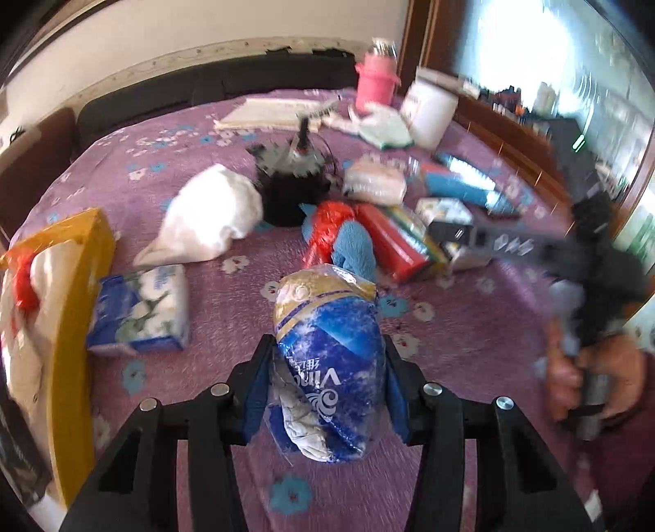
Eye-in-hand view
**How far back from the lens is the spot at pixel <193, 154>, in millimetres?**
293 millimetres

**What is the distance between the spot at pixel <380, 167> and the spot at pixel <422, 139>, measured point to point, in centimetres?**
19.9 centimetres

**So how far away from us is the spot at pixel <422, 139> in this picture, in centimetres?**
35.1 centimetres

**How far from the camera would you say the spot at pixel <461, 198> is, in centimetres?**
25.8 centimetres

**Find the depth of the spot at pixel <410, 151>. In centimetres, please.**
34.2 centimetres

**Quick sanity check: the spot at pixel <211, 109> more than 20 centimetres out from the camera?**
Yes

